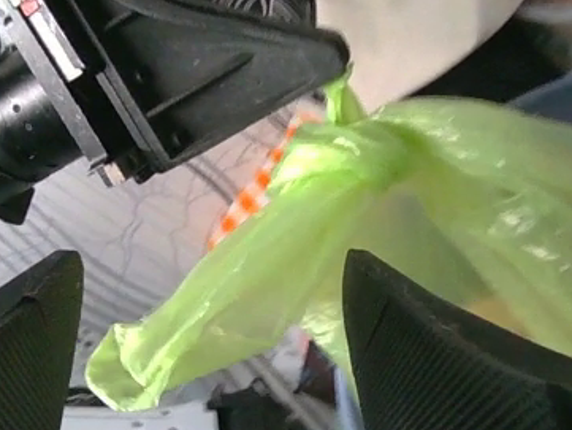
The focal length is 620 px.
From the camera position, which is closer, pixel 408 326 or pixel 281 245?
pixel 408 326

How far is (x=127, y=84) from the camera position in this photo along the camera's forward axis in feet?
0.708

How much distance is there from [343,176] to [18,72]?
0.446 ft

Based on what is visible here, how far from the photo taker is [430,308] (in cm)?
10.4

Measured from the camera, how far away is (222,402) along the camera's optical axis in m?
0.555

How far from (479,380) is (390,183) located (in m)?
0.142

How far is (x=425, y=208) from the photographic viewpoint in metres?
0.228

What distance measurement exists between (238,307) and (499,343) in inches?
4.19

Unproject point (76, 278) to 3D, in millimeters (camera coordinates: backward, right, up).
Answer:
(-135, -47, -14)

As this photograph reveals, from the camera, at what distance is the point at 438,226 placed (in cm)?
22.8

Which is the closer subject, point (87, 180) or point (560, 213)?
point (560, 213)

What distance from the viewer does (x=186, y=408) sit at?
0.540 m

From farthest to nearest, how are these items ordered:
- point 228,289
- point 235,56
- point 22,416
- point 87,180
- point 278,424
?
point 87,180
point 278,424
point 235,56
point 228,289
point 22,416

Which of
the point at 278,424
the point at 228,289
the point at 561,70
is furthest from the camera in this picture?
the point at 561,70

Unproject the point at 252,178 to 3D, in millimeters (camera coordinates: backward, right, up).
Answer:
(-868, -48, 51)

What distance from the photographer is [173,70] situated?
0.705 feet

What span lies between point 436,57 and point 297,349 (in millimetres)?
364

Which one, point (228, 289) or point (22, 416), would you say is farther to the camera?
point (228, 289)

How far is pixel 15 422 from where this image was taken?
0.092 metres

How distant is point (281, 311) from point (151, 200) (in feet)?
2.069

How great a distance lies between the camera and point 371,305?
0.118 meters

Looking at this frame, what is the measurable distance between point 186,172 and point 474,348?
0.746 meters

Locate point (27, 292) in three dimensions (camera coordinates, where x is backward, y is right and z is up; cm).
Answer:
(-10.6, -4.6, -1.4)
